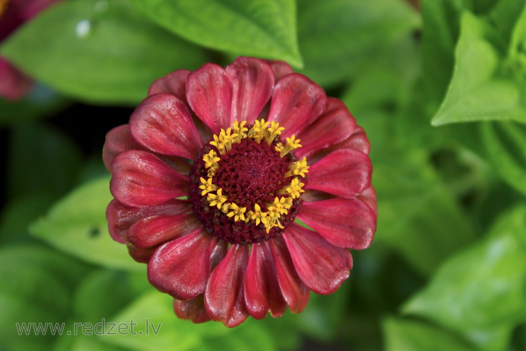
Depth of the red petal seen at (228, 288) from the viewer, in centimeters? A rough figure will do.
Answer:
Around 17 centimeters.
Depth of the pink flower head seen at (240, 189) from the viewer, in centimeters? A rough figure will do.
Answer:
Around 17 centimeters.
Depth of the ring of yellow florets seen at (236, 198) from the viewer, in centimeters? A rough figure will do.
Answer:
Around 17 centimeters.
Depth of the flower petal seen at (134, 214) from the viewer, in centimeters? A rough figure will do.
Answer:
Around 17 centimeters.
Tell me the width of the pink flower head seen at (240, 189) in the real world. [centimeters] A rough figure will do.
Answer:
Best guess: 6 centimeters.
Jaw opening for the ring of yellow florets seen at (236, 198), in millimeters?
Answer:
Somewhere near 24 millimeters.
